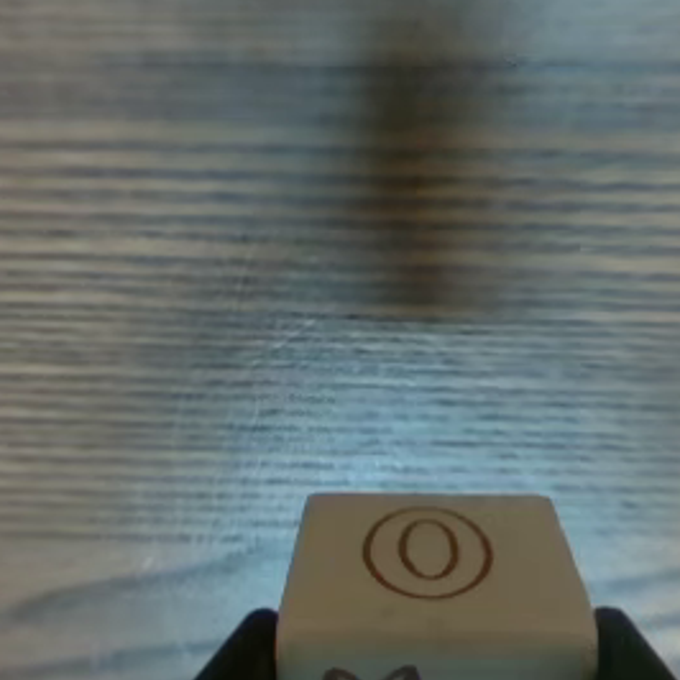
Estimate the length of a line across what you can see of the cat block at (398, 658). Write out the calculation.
Real size ≈ 3.0 cm
Endpoints: (279, 658), (594, 658)
Apparent size = 594 - 279 = 315 px
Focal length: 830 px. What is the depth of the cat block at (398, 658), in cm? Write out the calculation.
Distance from the camera = focal length · real size / apparent size = 830 · 3.0 / 315 = 7.9 cm
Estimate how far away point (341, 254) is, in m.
0.142
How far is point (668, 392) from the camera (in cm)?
15.1
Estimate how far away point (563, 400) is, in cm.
15.1
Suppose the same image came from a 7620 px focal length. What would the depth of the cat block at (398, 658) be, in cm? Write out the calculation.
Distance from the camera = focal length · real size / apparent size = 7620 · 3.0 / 315 = 72.6 cm
